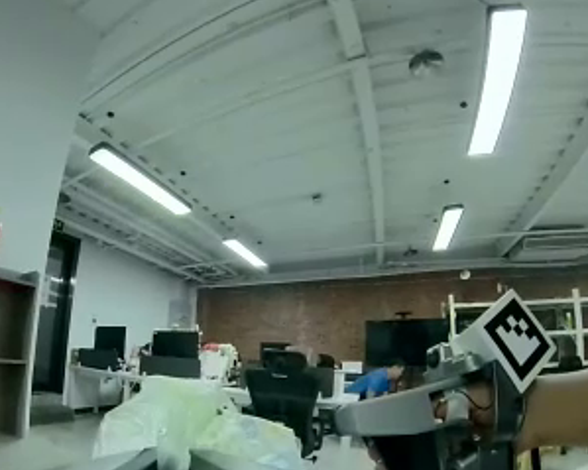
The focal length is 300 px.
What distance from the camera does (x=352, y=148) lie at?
115.63 inches

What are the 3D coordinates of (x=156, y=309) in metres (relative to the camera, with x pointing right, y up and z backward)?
(-2.346, -1.275, -4.688)

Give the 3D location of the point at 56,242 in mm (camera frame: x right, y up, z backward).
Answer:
(-3256, 45, -3287)

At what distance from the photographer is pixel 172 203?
2669mm

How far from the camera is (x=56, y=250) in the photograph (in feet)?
10.706

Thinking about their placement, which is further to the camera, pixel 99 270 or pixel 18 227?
pixel 99 270

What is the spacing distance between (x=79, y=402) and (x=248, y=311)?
3.334 m

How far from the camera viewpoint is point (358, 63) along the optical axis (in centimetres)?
182.8

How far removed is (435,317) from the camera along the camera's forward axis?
487.9 cm

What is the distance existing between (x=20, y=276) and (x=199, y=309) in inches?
189.03

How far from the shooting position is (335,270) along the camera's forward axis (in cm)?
540.5

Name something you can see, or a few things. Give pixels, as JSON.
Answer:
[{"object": "wrapper", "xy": [197, 423]}]

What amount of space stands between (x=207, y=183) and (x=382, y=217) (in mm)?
2101

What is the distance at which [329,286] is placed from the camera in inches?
211.65

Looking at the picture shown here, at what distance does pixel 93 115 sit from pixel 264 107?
1377 millimetres

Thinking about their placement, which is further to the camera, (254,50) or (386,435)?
(254,50)

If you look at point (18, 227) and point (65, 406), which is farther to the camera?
point (65, 406)

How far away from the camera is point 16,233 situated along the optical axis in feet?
2.599
